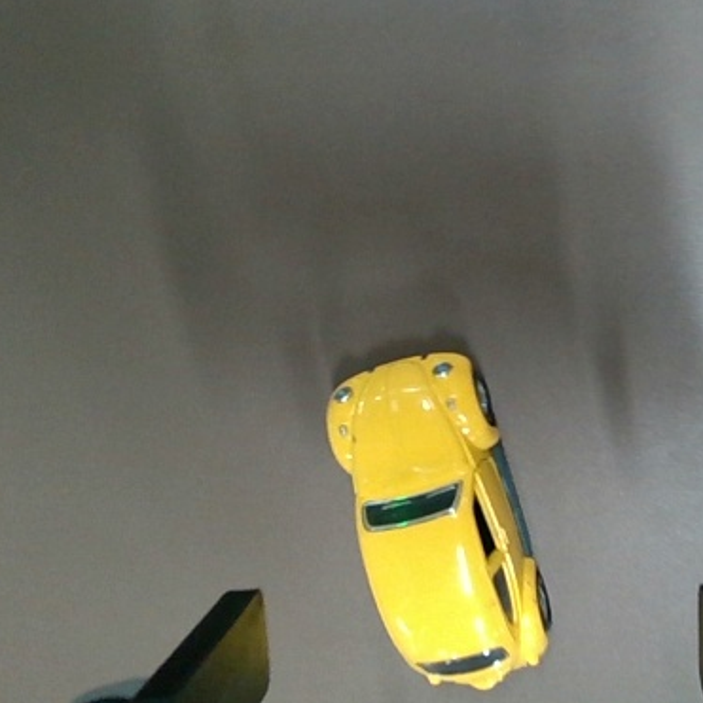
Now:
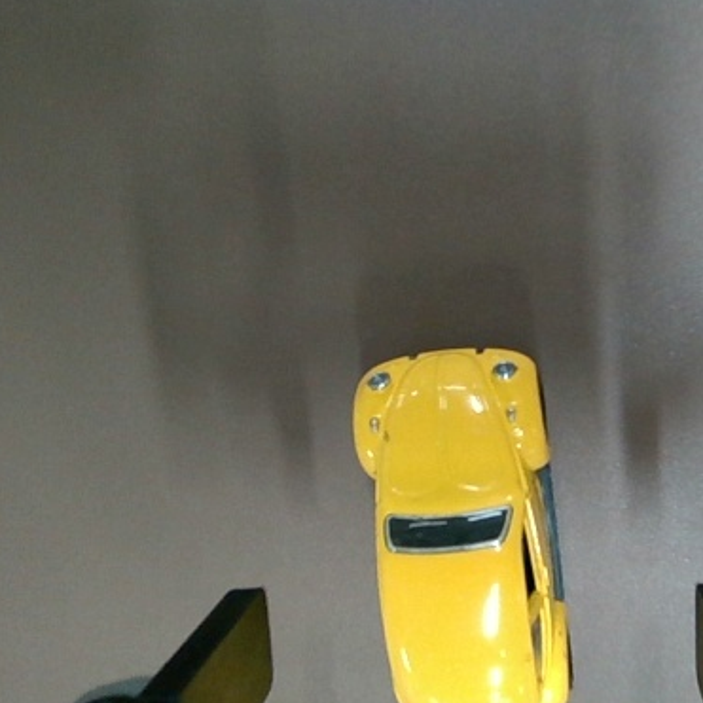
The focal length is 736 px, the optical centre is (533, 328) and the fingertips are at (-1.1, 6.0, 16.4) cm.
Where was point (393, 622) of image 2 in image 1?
[379, 588]
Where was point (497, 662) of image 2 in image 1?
[469, 609]
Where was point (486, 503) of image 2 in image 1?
[440, 481]
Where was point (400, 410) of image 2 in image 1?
[362, 416]
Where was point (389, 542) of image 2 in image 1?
[367, 524]
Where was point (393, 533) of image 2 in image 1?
[370, 516]
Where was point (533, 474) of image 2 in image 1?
[484, 452]
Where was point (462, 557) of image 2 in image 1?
[425, 527]
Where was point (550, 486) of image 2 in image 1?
[505, 460]
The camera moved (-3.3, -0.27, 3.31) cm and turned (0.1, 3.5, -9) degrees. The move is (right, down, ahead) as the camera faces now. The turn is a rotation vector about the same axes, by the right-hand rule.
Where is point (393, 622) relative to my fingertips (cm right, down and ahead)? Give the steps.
Same point in image 1: (379, 588)
Lens distortion: small
Without the rotation = (379, 588) rotated by (-0.1, -3.5, 9) degrees = (292, 562)
Shift in x = 292 - 393 = -101 px
Pixels from centre = 292 - 533 = -241 px
Depth = (focal length * move right - pixels from centre * move ahead) / shift = (736 * (-3.3) - (-241) * 3.31) / (-101) = (-2428.8 - (-797.71)) / (-101) = -1631.09 / (-101) = 16.1 cm
Right of the camera = (x - centre x) * depth / focal length = (393 - 533) * 16.1 / 736 = -3.1 cm
Down from the camera = (y - centre y) * depth / focal length = (622 - 328) * 16.1 / 736 = 6.4 cm
From the fingertips = (right, down, depth) - fingertips = (-3.1, 6.4, 16.1) - (-1.1, 6.0, 16.4) = (-2.0, 0.4, -0.3) cm
Is that point where the fingertips would close? maybe
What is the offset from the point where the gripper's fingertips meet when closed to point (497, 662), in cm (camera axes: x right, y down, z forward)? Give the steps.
Same point in image 1: (469, 609)
Lens distortion: small
Without the rotation = (469, 609) rotated by (-0.1, -3.5, 9) degrees = (380, 596)
Shift in x = 380 - 497 = -117 px
Pixels from centre = 380 - 533 = -153 px
Depth = (focal length * move right - pixels from centre * move ahead) / shift = (736 * (-3.3) - (-153) * 3.31) / (-117) = (-2428.8 - (-506.43)) / (-117) = -1922.37 / (-117) = 16.4 cm
Right of the camera = (x - centre x) * depth / focal length = (497 - 533) * 16.4 / 736 = -0.8 cm
Down from the camera = (y - centre y) * depth / focal length = (662 - 328) * 16.4 / 736 = 7.4 cm
From the fingertips = (right, down, depth) - fingertips = (-0.8, 7.4, 16.4) - (-1.1, 6.0, 16.4) = (0.3, 1.4, 0.0) cm
Is that point where the fingertips would close? maybe
